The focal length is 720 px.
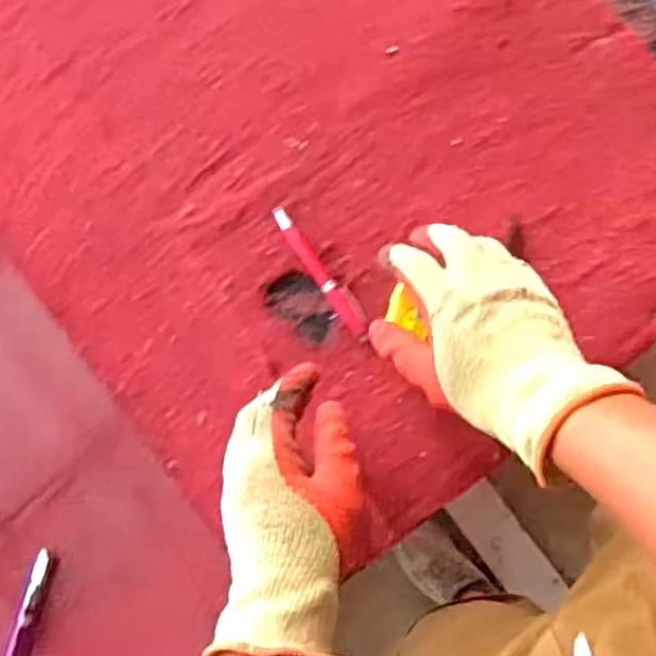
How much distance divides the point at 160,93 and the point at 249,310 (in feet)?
0.71

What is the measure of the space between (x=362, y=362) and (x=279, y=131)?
0.23 m

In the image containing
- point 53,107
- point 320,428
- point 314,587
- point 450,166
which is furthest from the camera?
point 53,107

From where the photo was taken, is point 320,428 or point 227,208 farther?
point 227,208

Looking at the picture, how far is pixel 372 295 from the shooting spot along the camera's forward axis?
24.11 inches

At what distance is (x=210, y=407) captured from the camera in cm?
63.7

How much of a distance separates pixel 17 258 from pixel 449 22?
0.45 metres

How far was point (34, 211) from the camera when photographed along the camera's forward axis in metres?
0.69

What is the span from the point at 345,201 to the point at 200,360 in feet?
0.63

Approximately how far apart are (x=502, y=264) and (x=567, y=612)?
1.120ft

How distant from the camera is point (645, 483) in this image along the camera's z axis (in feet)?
1.21

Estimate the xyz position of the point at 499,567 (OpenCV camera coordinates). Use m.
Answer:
(0.326, 0.457, 1.329)

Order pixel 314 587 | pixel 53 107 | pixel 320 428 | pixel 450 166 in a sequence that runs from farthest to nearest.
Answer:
pixel 53 107 > pixel 450 166 > pixel 320 428 > pixel 314 587

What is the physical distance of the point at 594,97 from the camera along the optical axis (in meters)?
0.60

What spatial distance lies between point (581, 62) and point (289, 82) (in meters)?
0.26

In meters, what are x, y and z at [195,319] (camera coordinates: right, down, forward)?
(-0.116, -0.007, 0.650)

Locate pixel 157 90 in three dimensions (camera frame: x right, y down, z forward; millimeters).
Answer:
(-153, -216, 677)

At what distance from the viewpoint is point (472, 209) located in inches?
23.61

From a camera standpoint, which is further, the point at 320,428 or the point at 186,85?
the point at 186,85

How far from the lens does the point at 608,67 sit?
23.79 inches

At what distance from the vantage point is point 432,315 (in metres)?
0.49

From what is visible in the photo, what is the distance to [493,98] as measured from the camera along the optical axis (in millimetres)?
622

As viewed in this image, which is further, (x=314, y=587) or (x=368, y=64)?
(x=368, y=64)
